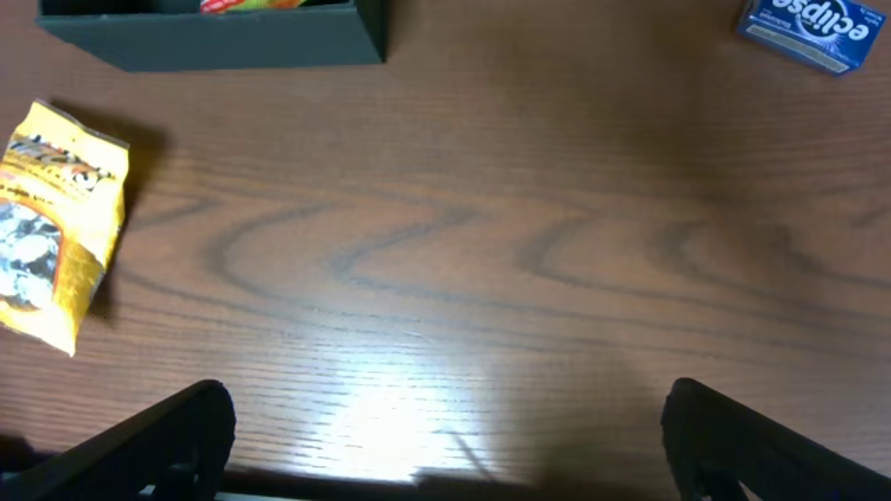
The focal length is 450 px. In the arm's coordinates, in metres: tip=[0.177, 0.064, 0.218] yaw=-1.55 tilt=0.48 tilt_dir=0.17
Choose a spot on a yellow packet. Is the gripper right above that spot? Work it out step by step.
Yellow packet: at (63, 167)
Where the gripper would land: (466, 312)
Offset right in the image ~ -0.279 m
Offset up in the image ~ 0.097 m
Image right, in the arm's axes = (cos(yaw), sin(yaw)) = (cos(-1.55), sin(-1.55)) = (0.021, -1.000)
Image up, in the arm's axes = (-sin(yaw), cos(yaw)) = (1.000, 0.021)
Move = offset right * image right + offset up * image up = -0.279 * (0.021, -1.000) + 0.097 * (1.000, 0.021) = (0.091, 0.281) m
New position = tip + move = (0.177, 0.064) + (0.091, 0.281) = (0.268, 0.345) m
Length of the move = sqrt(0.091**2 + 0.281**2) = 0.295 m
Lined up (within 0.02 m)? 0.295 >= 0.02, so no
